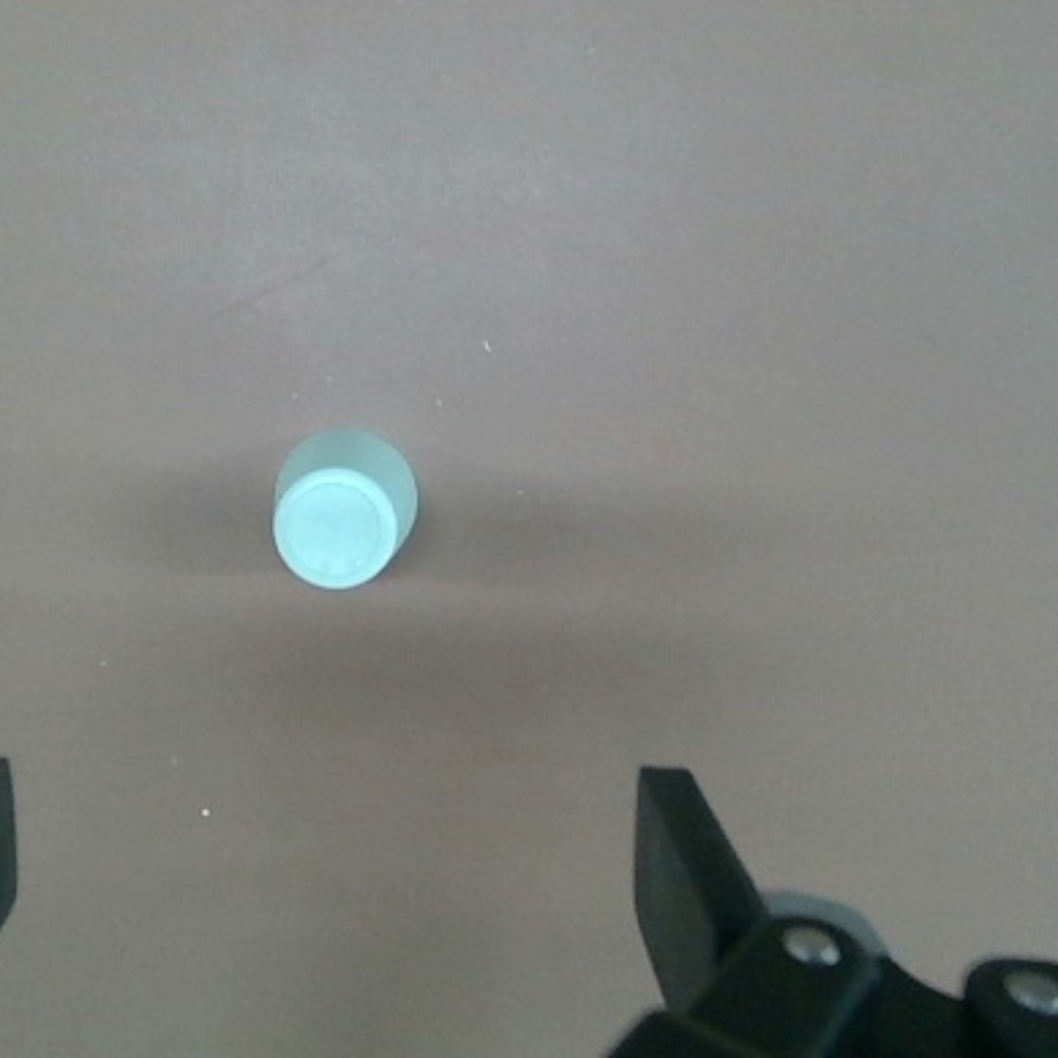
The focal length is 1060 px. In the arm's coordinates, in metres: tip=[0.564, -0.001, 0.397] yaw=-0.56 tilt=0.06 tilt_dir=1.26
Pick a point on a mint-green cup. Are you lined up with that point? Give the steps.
Mint-green cup: at (339, 511)
Going straight down, the gripper lands at: (385, 500)
Offset right in the picture ≈ -0.021 m
Offset up in the picture ≈ -0.004 m
Picture right, in the arm's axes = (cos(yaw), sin(yaw)) = (cos(-0.56), sin(-0.56)) = (0.847, -0.531)
Picture up, in the arm's axes = (-sin(yaw), cos(yaw)) = (0.531, 0.847)
Move = offset right × picture right + offset up × picture up = -0.021 × (0.847, -0.531) + (-0.004) × (0.531, 0.847) = (-0.020, 0.008) m
Target = tip + move = (0.564, -0.001) + (-0.020, 0.008) = (0.544, 0.007) m
Length of the move = √((-0.020)² + 0.008²) = 0.022 m
Lined up (within 0.02 m)? 0.022 ≥ 0.02, so no
